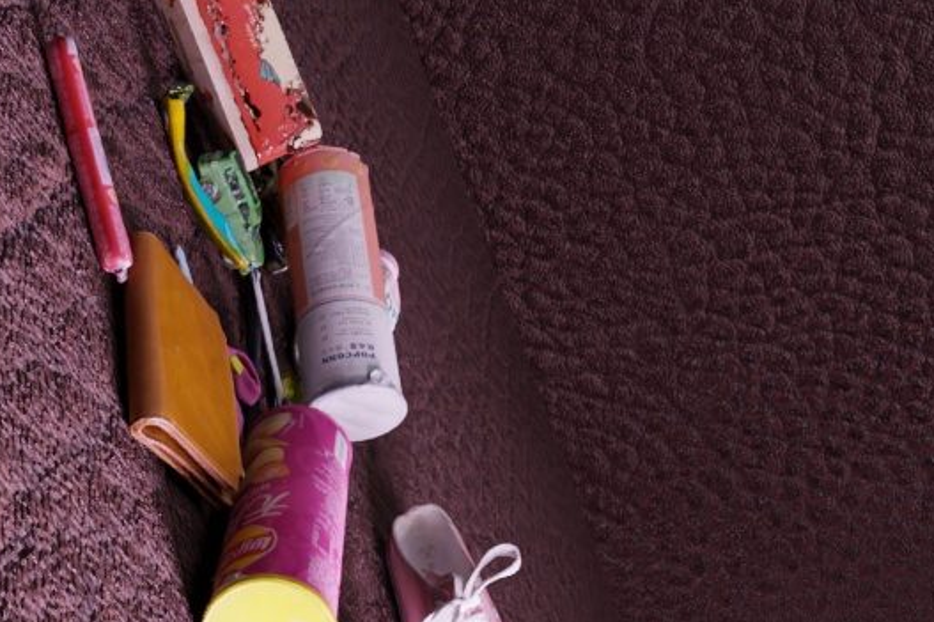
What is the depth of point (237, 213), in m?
1.138
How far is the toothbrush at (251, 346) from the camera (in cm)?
112.2
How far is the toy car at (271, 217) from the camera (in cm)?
129.8
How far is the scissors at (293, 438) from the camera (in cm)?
106.2
